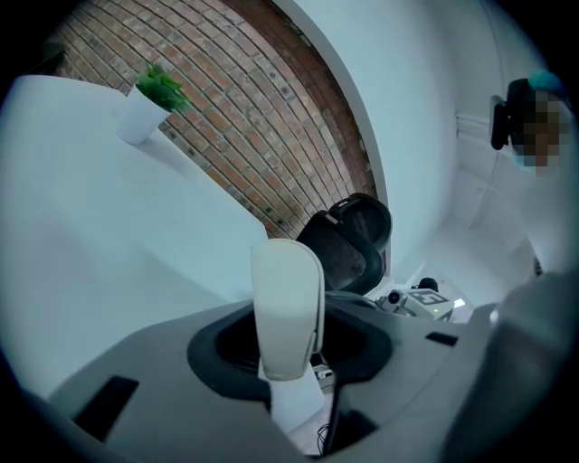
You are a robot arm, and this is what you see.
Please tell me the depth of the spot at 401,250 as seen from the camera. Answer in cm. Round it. It's 140 cm away.
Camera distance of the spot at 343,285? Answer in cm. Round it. Estimated at 38 cm.
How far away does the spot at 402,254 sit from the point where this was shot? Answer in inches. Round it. Estimated at 59 in.
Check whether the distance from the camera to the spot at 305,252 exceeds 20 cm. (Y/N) N
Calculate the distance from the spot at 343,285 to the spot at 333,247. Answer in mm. I get 151 mm.
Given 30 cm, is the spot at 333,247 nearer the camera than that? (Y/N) N
